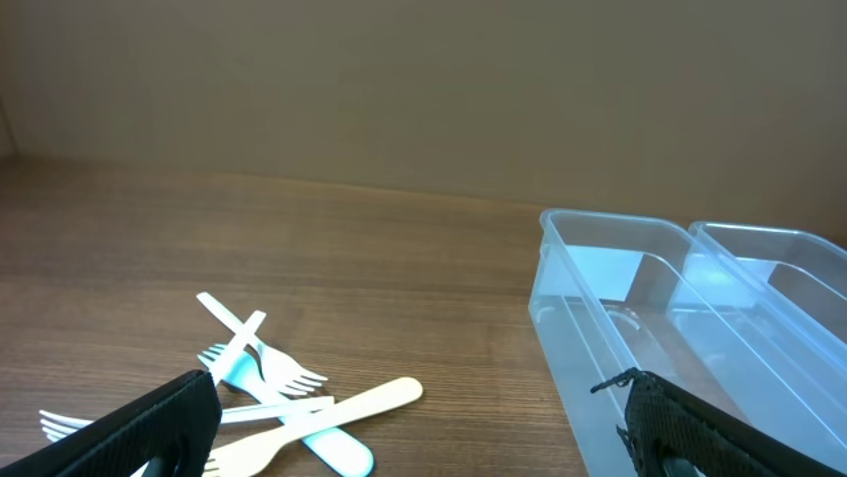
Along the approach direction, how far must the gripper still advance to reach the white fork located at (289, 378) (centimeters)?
In the gripper's forward direction, the gap from the tips to the white fork located at (289, 378) measures 16.1 centimeters.
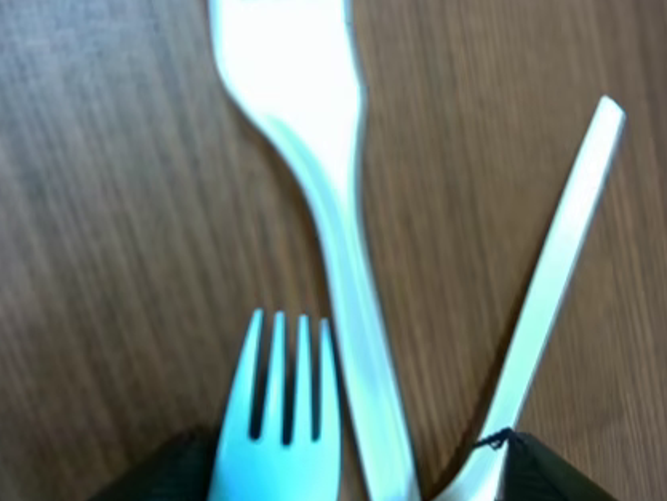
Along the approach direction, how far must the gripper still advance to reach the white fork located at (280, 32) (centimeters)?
In the gripper's forward direction, the gap from the tips to the white fork located at (280, 32) measures 3.7 centimeters.
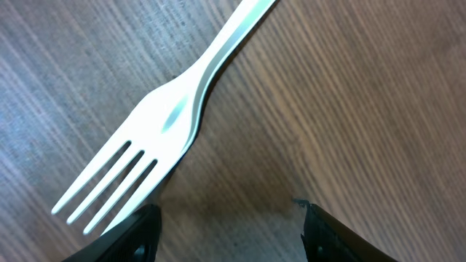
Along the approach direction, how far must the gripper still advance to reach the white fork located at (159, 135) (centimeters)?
In the gripper's forward direction, the gap from the tips to the white fork located at (159, 135) measures 1.6 centimeters.
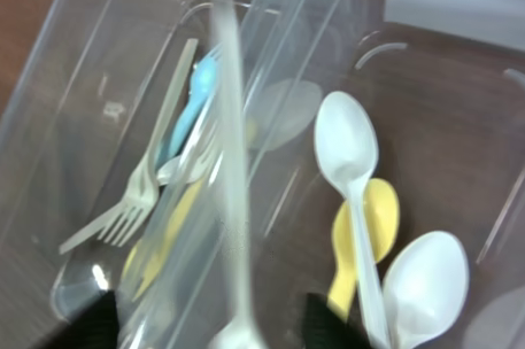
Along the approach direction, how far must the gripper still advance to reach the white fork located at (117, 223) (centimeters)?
In the gripper's forward direction, the gap from the tips to the white fork located at (117, 223) measures 16.8 centimeters.
